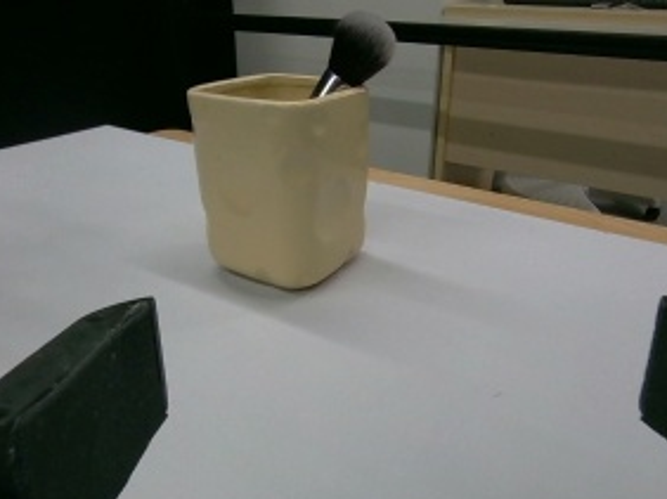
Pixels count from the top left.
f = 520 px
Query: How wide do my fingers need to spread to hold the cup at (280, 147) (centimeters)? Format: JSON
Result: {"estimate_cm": 9.7}
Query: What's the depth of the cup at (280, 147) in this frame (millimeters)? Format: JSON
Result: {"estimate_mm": 260}
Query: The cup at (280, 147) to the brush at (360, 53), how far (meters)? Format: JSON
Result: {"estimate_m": 0.078}
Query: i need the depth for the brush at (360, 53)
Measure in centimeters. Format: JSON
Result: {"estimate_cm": 28.7}
